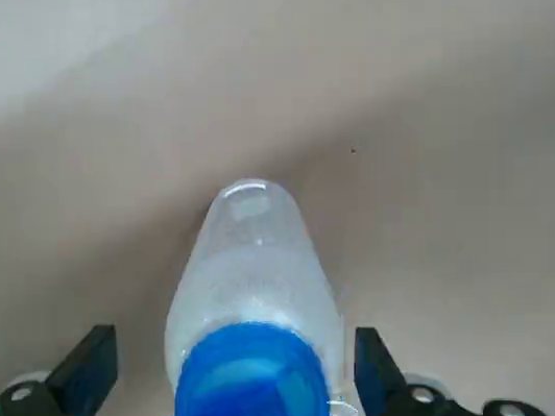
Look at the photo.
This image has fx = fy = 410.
(1) Is the camera more than 0.88 m away from the point at [546, 156]?
Solution: No
(2) Where along the depth axis is the point at [336, 145], counting from the camera, in meters?
Solution: Roughly 0.376 m
(3) Straight-line distance, the point at [17, 294] to the point at [289, 97], in meters?
Solution: Roughly 0.336 m
(4) For this image, determine the depth of the point at [300, 189]. [meters]
Solution: Roughly 0.384 m
(5) I need to know which of the point at [246, 69] and the point at [207, 361] is farther from the camera.
Solution: The point at [246, 69]
(6) Give the depth of the point at [17, 294] relative to the camera. [meters]
Solution: Roughly 0.399 m
(7) Need depth of the point at [289, 97] from the camera. [meters]
Solution: Roughly 0.361 m
